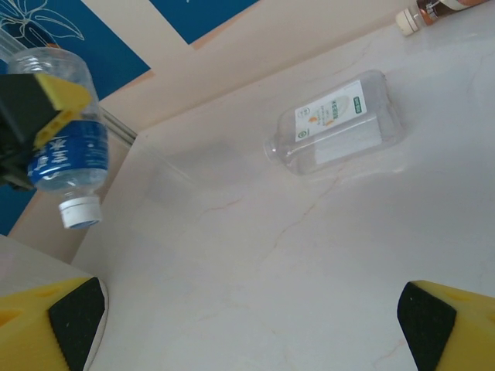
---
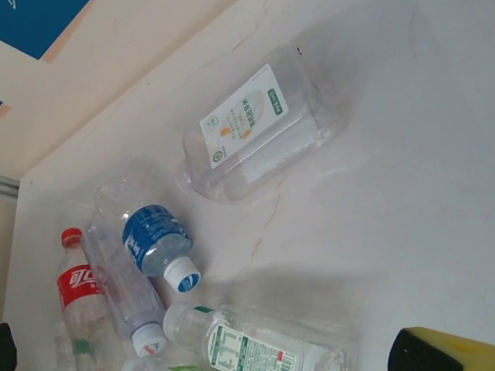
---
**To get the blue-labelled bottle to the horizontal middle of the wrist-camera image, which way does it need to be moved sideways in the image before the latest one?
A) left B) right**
B) right

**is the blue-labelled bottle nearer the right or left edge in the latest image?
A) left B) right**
A) left

